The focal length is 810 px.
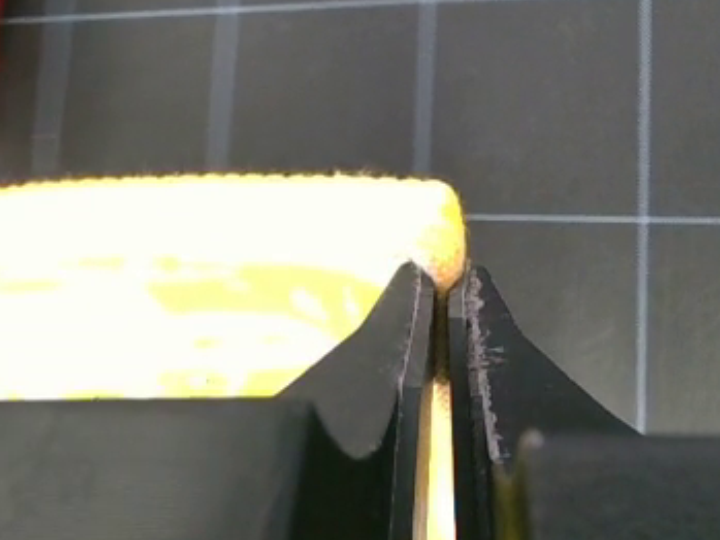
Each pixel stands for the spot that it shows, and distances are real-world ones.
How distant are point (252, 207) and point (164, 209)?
1.8 centimetres

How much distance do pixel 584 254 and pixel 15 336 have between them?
0.836ft

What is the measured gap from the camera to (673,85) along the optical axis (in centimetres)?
35.0

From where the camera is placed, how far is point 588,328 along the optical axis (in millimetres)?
361

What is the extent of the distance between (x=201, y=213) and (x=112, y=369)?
4.1 centimetres

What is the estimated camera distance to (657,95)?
352mm

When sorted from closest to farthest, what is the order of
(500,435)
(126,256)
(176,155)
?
(500,435) < (126,256) < (176,155)

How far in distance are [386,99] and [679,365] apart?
0.612 ft

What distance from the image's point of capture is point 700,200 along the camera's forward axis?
1.133 feet

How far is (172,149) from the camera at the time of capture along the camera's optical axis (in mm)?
437

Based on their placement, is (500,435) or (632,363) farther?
(632,363)

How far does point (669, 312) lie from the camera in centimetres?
34.9

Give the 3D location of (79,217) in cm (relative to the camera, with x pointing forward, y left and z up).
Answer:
(16.1, 5.3, 1.0)

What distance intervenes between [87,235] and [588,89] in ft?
0.88

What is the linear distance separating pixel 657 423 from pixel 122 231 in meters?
0.27

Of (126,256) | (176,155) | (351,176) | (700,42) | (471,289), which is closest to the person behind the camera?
(471,289)

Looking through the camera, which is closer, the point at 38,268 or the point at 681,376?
the point at 38,268

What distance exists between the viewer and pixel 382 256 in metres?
0.15

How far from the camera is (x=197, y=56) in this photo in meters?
0.43

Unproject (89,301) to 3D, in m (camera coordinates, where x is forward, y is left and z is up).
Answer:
(0.168, 0.053, -0.006)

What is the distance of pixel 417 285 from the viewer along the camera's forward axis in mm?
126

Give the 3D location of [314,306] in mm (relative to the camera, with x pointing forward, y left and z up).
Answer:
(158, 8, -7)

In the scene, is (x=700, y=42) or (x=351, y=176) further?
(x=351, y=176)
